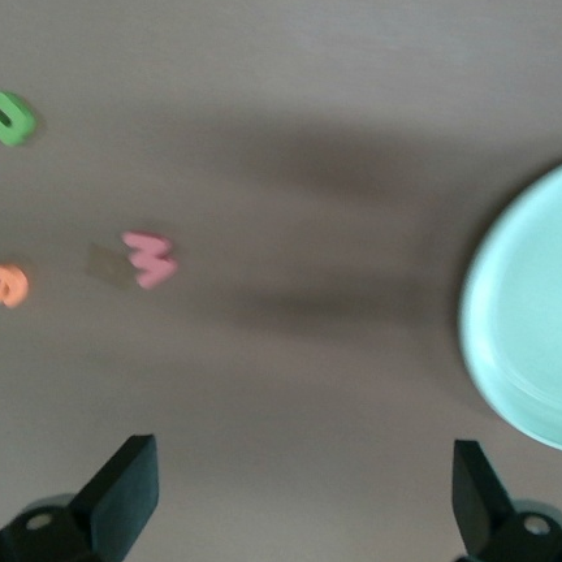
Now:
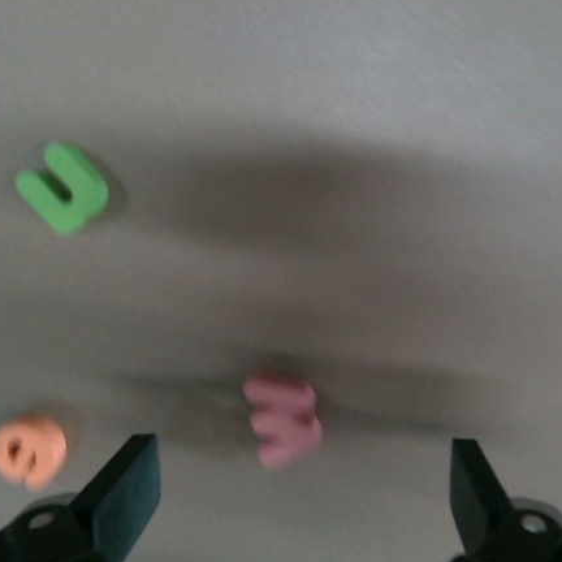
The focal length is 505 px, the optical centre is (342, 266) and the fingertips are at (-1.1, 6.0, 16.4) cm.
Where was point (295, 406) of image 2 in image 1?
[157, 250]
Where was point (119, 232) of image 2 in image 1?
[42, 144]
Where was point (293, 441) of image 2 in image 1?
[158, 271]
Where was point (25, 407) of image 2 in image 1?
out of view
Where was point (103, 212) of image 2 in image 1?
[31, 132]
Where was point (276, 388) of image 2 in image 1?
[143, 238]
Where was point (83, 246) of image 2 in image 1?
[21, 152]
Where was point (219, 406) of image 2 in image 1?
[114, 252]
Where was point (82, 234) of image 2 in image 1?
[19, 145]
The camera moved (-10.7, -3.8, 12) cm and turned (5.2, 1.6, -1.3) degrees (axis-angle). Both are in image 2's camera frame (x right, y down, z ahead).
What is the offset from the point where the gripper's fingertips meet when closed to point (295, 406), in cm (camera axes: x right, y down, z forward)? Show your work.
Same point in image 1: (157, 250)
Lens distortion: small
Without the rotation = (157, 250) rotated by (-5.2, -1.6, 1.3) degrees = (141, 292)
Shift in x = 141 - 295 = -154 px
Pixels from centre = 141 - 342 = -201 px
Depth = (focal length · move right - pixels from centre · move ahead) / shift = (505 · (-10.7) - (-201) · 12) / (-154) = (-5403.5 - (-2412)) / (-154) = -2991.5 / (-154) = 19.4 cm
Right of the camera = (x - centre x) · depth / focal length = (295 - 342) · 19.4 / 505 = -1.8 cm
Down from the camera = (y - centre y) · depth / focal length = (406 - 266) · 19.4 / 505 = 5.4 cm
Offset = (right, down, depth) - fingertips = (-1.8, 5.4, 19.4) - (-1.1, 6.0, 16.4) = (-0.7, -0.6, 3.0) cm
Would closing now pinch that exact spot? no
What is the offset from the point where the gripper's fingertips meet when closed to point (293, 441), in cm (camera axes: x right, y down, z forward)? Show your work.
Same point in image 1: (158, 271)
Lens distortion: small
Without the rotation = (158, 271) rotated by (-5.2, -1.6, 1.3) degrees = (140, 313)
Shift in x = 140 - 293 = -153 px
Pixels from centre = 140 - 342 = -202 px
Depth = (focal length · move right - pixels from centre · move ahead) / shift = (505 · (-10.7) - (-202) · 12) / (-153) = (-5403.5 - (-2424)) / (-153) = -2979.5 / (-153) = 19.5 cm
Right of the camera = (x - centre x) · depth / focal length = (293 - 342) · 19.5 / 505 = -1.9 cm
Down from the camera = (y - centre y) · depth / focal length = (441 - 266) · 19.5 / 505 = 6.8 cm
Offset = (right, down, depth) - fingertips = (-1.9, 6.8, 19.5) - (-1.1, 6.0, 16.4) = (-0.8, 0.8, 3.1) cm
Would closing now pinch that exact spot? no
